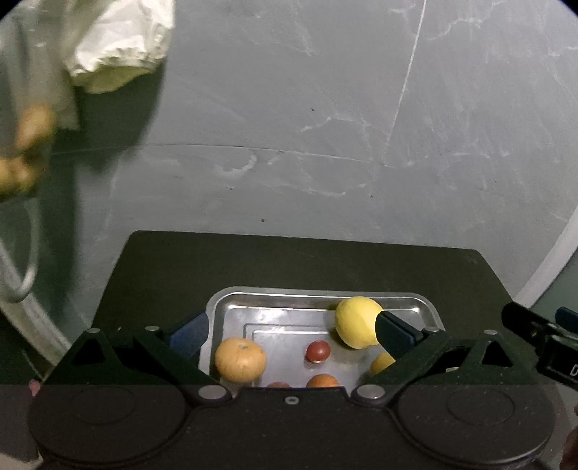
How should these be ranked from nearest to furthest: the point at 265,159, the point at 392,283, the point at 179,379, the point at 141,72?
the point at 179,379 < the point at 141,72 < the point at 265,159 < the point at 392,283

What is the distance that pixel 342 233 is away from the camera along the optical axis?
17.63 inches

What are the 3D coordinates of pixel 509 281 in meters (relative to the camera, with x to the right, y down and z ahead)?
(0.728, 0.119, 0.650)

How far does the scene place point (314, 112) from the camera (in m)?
0.311

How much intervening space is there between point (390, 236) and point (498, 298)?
0.265m

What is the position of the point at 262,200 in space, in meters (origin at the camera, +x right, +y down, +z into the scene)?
(-0.041, -0.066, 0.389)

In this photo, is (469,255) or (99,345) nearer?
(99,345)

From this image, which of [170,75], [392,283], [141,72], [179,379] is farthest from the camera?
[392,283]

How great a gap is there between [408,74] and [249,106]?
0.218m

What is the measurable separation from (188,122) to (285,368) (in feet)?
1.042

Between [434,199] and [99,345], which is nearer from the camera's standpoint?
[99,345]

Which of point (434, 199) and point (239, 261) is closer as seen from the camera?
point (239, 261)

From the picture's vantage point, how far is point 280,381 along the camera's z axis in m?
0.251

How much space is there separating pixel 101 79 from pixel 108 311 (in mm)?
269

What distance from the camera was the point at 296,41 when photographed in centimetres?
24.6

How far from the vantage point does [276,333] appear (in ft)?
0.972

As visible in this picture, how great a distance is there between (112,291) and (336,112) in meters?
0.378

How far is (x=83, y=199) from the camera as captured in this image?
336 mm

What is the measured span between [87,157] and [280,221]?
0.325 meters

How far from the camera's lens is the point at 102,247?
15.82 inches

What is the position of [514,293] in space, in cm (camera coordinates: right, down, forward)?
(82.2, 17.6, 70.1)

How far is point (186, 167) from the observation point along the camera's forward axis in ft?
1.111

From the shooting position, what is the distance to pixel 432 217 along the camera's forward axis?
0.446 metres
